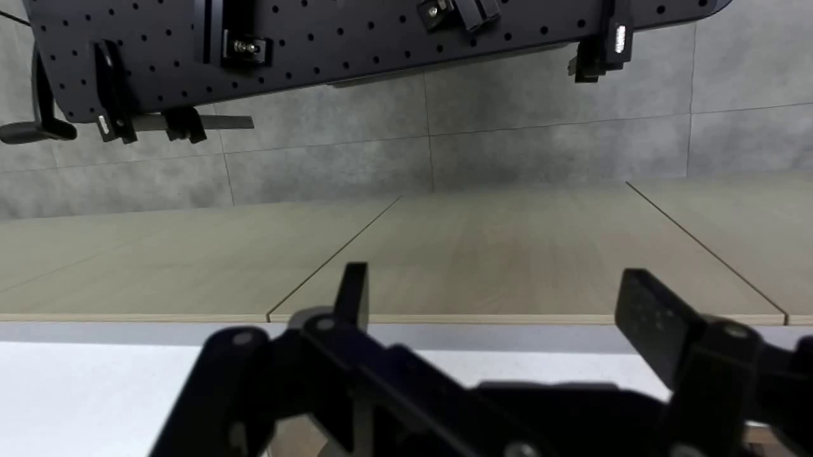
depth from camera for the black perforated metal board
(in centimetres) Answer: It's 45.0cm away.
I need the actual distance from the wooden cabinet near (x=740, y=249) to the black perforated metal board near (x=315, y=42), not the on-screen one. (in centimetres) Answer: Just about 51.9cm.
